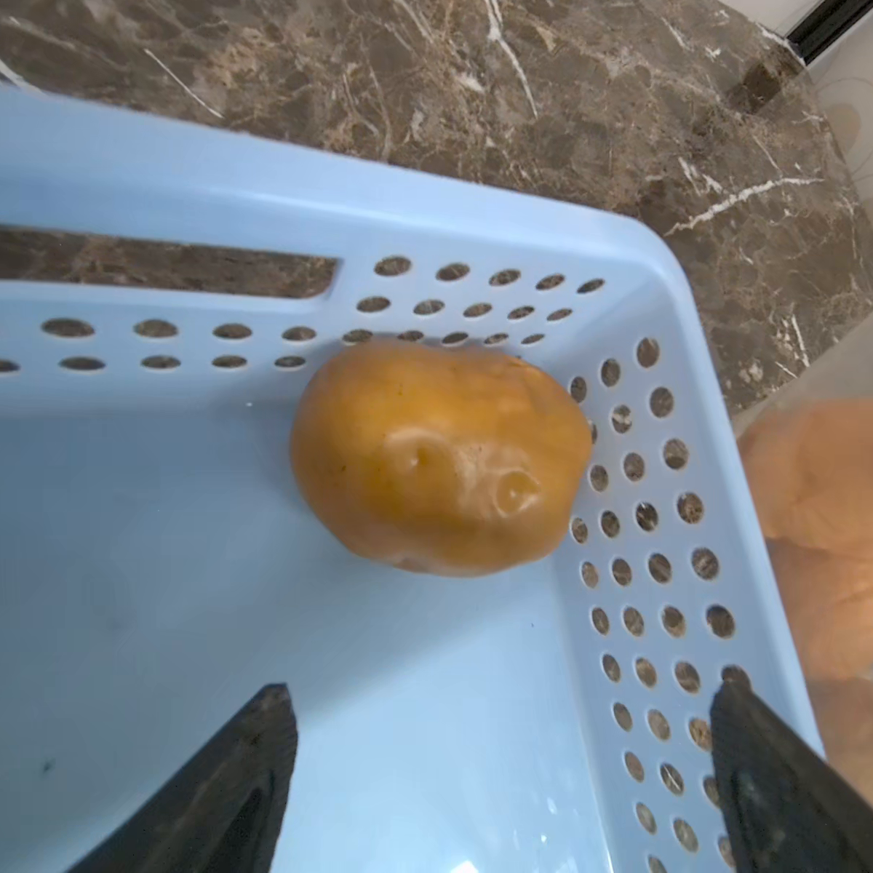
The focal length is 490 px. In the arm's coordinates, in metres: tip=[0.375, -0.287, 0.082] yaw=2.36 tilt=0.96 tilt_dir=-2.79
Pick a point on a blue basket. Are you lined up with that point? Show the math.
Blue basket: pixel (75, 561)
Going straight down, the gripper lands at: (393, 684)
Error right in the picture ≈ -0.081 m
Error up in the picture ≈ 0.028 m
Picture right, in the arm's axes = (cos(yaw), sin(yaw)) = (cos(2.36), sin(2.36)) = (-0.710, 0.704)
Picture up, in the arm's axes = (-sin(yaw), cos(yaw)) = (-0.704, -0.710)
Move = error right × picture right + error up × picture up = -0.081 × (-0.710, 0.704) + 0.028 × (-0.704, -0.710) = (0.038, -0.077) m
Goal = tip + move = (0.375, -0.287) + (0.038, -0.077) = (0.413, -0.364) m
Length of the move = √(0.038² + (-0.077)²) = 0.086 m
Lined up (within 0.02 m)? 0.086 ≥ 0.02, so no
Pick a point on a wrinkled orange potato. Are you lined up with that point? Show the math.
Wrinkled orange potato: pixel (439, 441)
Going straight down, the gripper lands at: (393, 684)
Error right in the picture ≈ -0.011 m, after correcting for the viewing angle (in raw pixels, the point is right of the landing spot)
Error up in the picture ≈ 0.054 m
Picture right, in the arm's axes = (cos(yaw), sin(yaw)) = (cos(2.36), sin(2.36)) = (-0.710, 0.704)
Picture up, in the arm's axes = (-sin(yaw), cos(yaw)) = (-0.704, -0.710)
Move = error right × picture right + error up × picture up = -0.011 × (-0.710, 0.704) + 0.054 × (-0.704, -0.710) = (-0.030, -0.046) m
Goal = tip + move = (0.375, -0.287) + (-0.030, -0.046) = (0.345, -0.333) m
Length of the move = √((-0.030)² + (-0.046)²) = 0.055 m
Lined up (within 0.02 m)? 0.055 ≥ 0.02, so no
